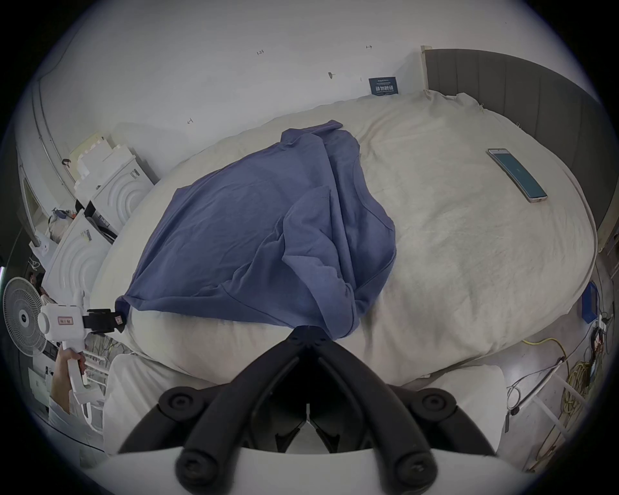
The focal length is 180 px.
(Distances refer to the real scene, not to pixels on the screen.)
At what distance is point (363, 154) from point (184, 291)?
410 millimetres

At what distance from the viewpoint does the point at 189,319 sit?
8.50 inches

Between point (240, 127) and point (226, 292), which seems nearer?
point (226, 292)

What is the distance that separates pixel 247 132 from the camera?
850 millimetres

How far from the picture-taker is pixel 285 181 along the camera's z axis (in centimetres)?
33.8

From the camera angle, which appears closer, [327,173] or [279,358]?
[279,358]

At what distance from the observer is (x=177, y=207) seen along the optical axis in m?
0.449

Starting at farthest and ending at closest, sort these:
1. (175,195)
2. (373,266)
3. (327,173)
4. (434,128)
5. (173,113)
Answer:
(173,113)
(175,195)
(434,128)
(327,173)
(373,266)

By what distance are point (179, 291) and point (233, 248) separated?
118 mm

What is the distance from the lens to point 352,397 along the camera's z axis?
4.9cm

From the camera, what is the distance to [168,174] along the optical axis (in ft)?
3.305

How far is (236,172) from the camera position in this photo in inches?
17.56

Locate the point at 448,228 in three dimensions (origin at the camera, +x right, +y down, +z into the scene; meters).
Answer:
(0.173, -0.024, 0.186)

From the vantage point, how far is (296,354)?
76 millimetres

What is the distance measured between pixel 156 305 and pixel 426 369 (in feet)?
1.253

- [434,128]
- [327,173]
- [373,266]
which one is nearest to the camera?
[373,266]

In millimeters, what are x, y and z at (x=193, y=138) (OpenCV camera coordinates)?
(-848, -798, 1008)

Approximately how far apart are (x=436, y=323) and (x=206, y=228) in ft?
1.285

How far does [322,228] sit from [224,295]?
144mm

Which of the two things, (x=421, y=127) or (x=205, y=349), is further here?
(x=421, y=127)

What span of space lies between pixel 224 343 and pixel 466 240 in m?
0.320

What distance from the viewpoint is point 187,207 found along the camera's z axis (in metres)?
0.415

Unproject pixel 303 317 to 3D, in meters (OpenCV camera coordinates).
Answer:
(-0.006, 0.070, 0.176)
